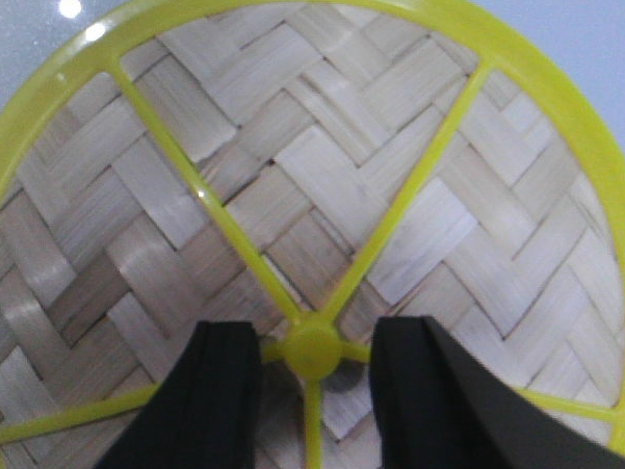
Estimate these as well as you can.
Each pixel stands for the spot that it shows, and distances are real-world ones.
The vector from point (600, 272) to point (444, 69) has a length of 7.5 centimeters.
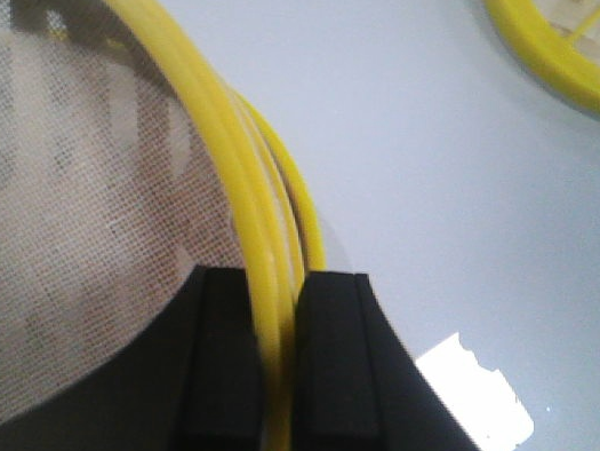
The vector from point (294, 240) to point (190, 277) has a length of 2.1 centimeters.
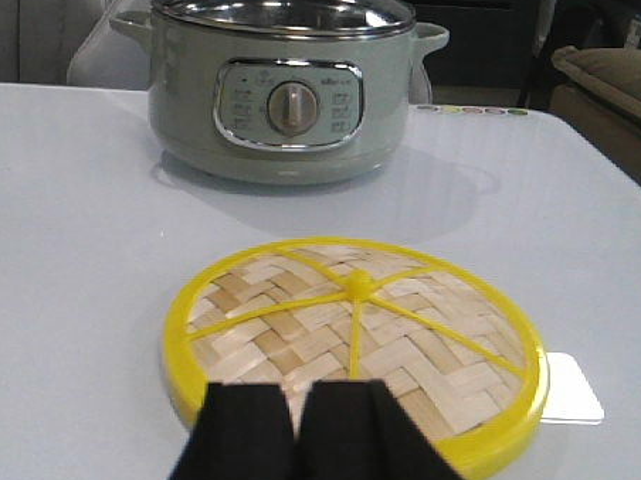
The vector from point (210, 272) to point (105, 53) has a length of 56.9 centimeters.
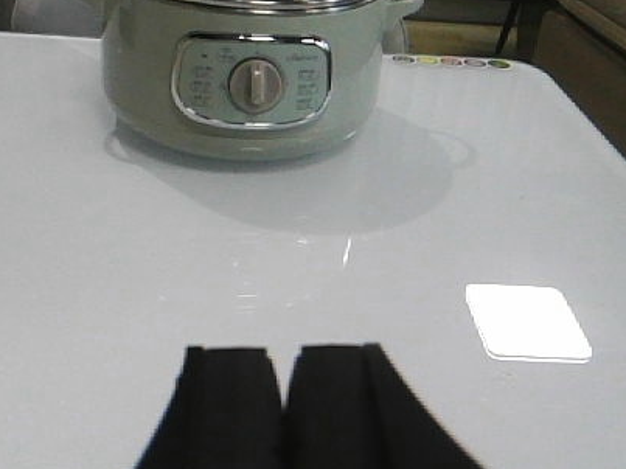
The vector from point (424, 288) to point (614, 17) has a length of 112.6 centimeters.
